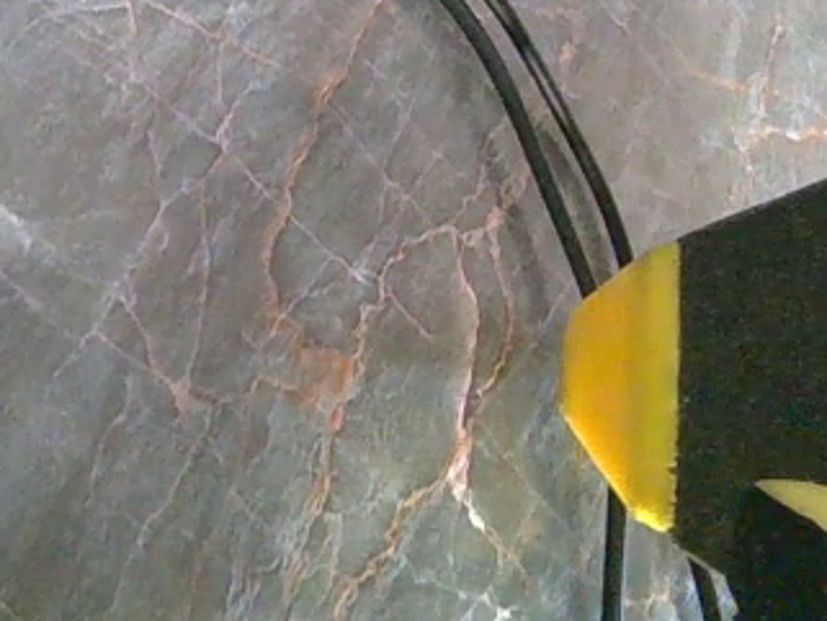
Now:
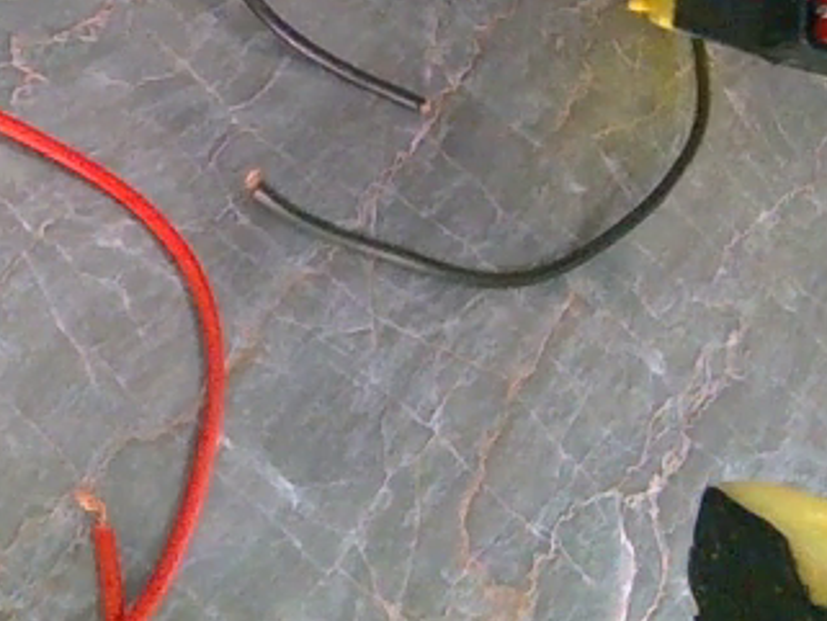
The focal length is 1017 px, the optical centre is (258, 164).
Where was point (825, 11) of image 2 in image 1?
out of view
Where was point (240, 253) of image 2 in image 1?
out of view
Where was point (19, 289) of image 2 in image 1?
out of view
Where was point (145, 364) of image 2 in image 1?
out of view
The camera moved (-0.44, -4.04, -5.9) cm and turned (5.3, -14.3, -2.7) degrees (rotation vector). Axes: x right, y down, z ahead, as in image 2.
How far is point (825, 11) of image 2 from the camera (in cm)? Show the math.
Match in image 1: out of view, so can't triangulate
Depth by eye ≈ 15.6 cm
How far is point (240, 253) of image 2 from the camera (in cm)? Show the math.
Match in image 1: out of view, so can't triangulate
Depth by eye ≈ 19.3 cm
